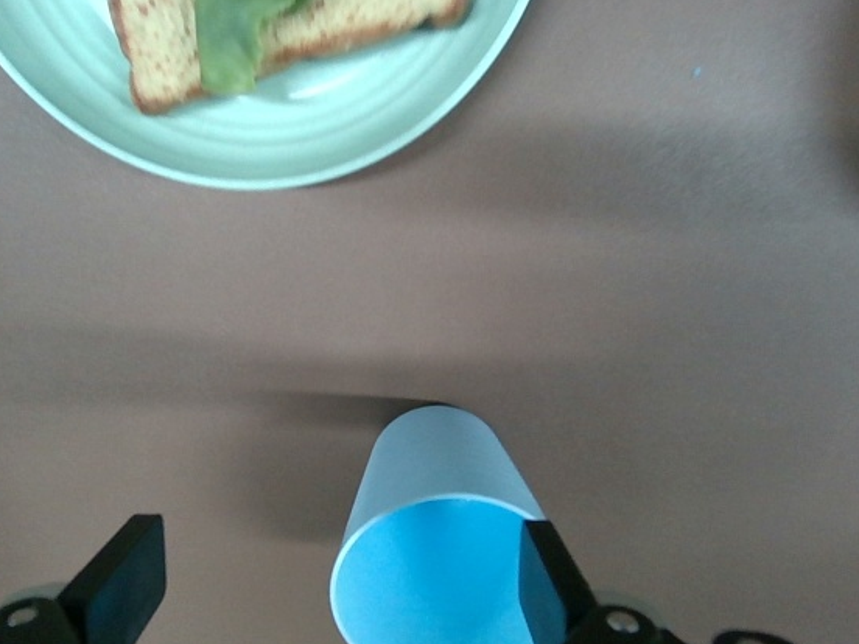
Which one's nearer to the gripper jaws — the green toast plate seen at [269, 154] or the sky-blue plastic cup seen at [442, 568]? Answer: Comparing distances from the fingertips to the green toast plate seen at [269, 154] and to the sky-blue plastic cup seen at [442, 568], the shorter one belongs to the sky-blue plastic cup.
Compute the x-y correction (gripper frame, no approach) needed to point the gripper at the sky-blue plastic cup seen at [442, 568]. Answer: The in-plane displacement from the gripper axis to the sky-blue plastic cup seen at [442, 568] amounts to 1.4 inches to the right and 1.8 inches down.
